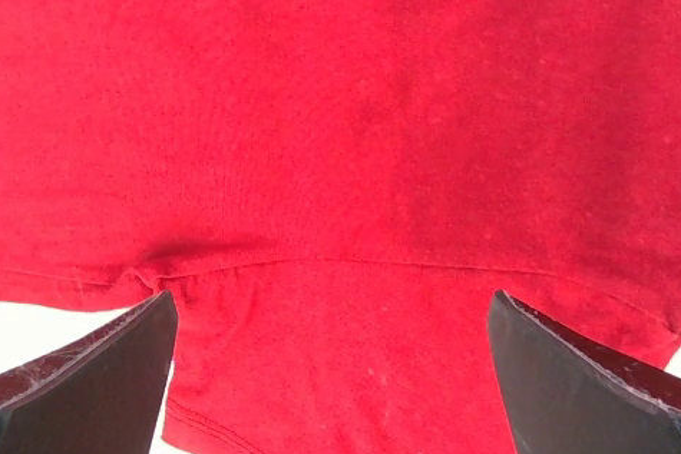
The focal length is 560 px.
Please estimate the fingertips' distance from the red cloth @ x=337, y=113. No need to be exact. -> 99 mm
